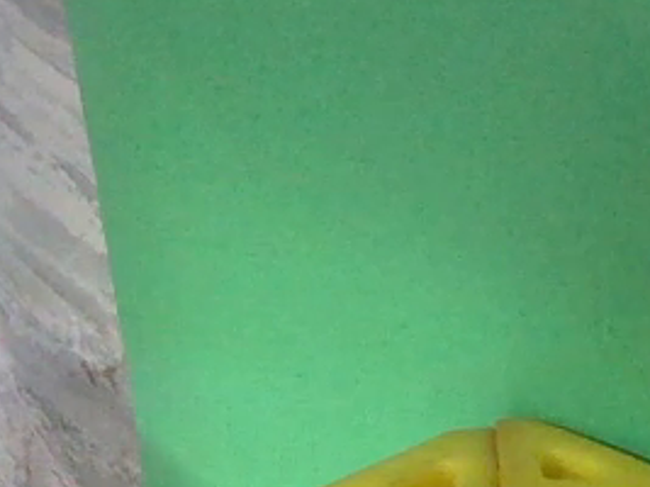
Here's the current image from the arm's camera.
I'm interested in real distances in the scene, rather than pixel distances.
Length of the straight line joining pixel <634, 54> and pixel <298, 349>? Answer: Somewhere around 6.2cm.
Please give distance of pixel <1, 125> from pixel <176, 383>. Answer: Straight line: 5.5cm.
Depth to pixel <176, 383>, please. Answer: About 14.5cm.
What's the range from the camera to pixel <344, 361>? Answer: Looks like 11.3cm.
Find the distance between pixel <298, 349> and the camera. Answer: Looks like 11.9cm.
What depth does the camera see pixel <634, 54> at? Answer: Pixel <634, 54> sits about 7.1cm away.
How far back from the lens is pixel <149, 40>? Answer: Estimated at 12.3cm.
